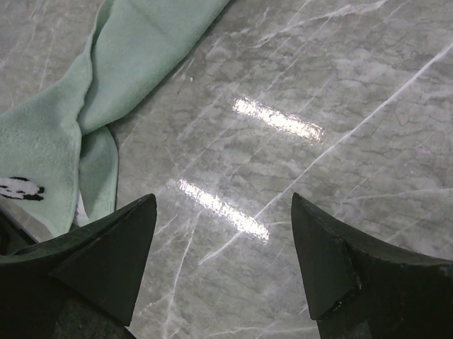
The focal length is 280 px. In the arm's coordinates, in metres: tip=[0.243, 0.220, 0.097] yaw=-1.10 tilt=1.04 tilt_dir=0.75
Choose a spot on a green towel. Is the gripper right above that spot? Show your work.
Green towel: pixel (59, 153)
Spot straight below the gripper: (271, 201)
Gap right in the image ≈ -0.194 m
Gap up in the image ≈ 0.044 m
Image right, in the arm's axes = (cos(yaw), sin(yaw)) = (cos(-1.10), sin(-1.10)) = (0.454, -0.891)
Image up, in the arm's axes = (-sin(yaw), cos(yaw)) = (0.891, 0.454)
Move = gap right · image right + gap up · image up = -0.194 · (0.454, -0.891) + 0.044 · (0.891, 0.454) = (-0.049, 0.193) m
Goal = tip + move = (0.243, 0.220) + (-0.049, 0.193) = (0.194, 0.413) m
Distance to move = √((-0.049)² + 0.193²) = 0.199 m
Lined up (within 0.02 m)? 0.199 ≥ 0.02, so no
